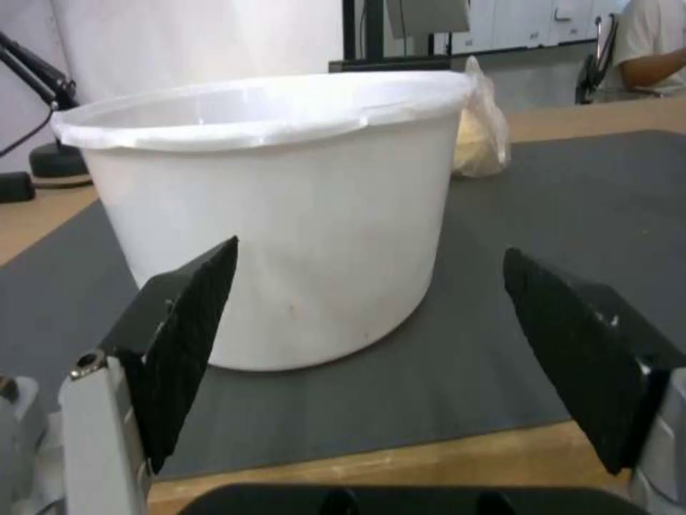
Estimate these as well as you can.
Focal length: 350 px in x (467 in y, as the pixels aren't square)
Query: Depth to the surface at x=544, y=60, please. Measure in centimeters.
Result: 282.7cm
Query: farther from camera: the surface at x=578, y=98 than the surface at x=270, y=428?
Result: yes
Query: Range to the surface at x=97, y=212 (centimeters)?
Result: 34.2cm
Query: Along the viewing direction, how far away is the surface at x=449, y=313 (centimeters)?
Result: 19.5cm
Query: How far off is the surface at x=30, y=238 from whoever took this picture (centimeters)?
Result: 30.3cm
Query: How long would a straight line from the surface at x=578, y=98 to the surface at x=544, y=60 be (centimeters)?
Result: 91.4cm
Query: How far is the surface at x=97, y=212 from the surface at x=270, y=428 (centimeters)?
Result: 30.5cm
